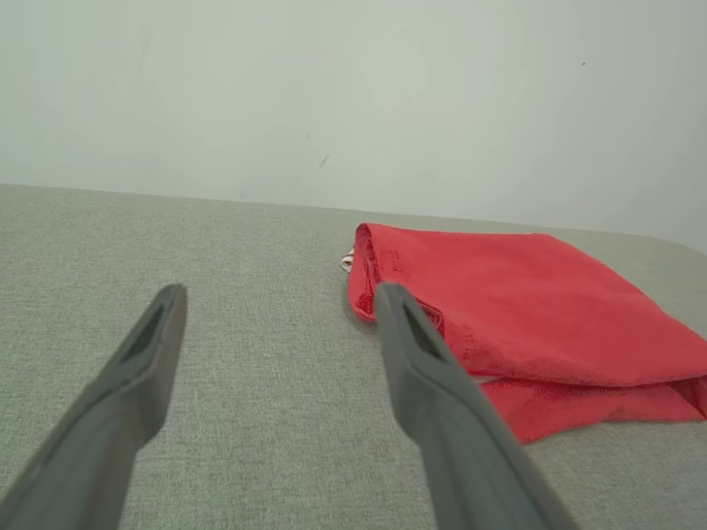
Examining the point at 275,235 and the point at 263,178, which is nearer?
the point at 275,235

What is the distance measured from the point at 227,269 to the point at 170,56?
15.90 inches

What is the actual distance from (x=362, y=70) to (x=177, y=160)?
290 mm

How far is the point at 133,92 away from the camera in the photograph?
23.55 inches

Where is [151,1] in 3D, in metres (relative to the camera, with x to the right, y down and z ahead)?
(-0.249, -0.331, 0.558)

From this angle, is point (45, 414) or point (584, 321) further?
point (584, 321)

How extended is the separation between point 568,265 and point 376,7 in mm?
456

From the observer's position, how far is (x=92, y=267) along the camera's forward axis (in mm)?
306

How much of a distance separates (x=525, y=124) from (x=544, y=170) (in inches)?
3.56

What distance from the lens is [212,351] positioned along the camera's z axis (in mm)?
258

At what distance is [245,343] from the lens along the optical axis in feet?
0.889

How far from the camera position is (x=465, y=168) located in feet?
2.599

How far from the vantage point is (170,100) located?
2.024ft

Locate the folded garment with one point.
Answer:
(548, 322)

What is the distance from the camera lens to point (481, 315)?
0.296m

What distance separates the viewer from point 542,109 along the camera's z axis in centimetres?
78.0

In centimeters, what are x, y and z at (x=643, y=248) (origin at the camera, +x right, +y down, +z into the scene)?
(33.4, -2.0, 61.7)

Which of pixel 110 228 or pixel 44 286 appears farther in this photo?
pixel 110 228
